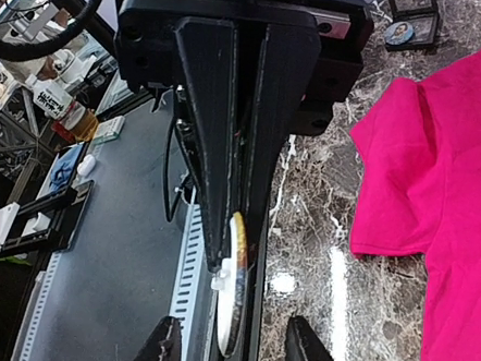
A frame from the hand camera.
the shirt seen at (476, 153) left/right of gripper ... right
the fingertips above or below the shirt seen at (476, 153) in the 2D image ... below
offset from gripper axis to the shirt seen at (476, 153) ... right 23 cm and down 5 cm
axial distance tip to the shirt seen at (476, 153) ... 20 cm
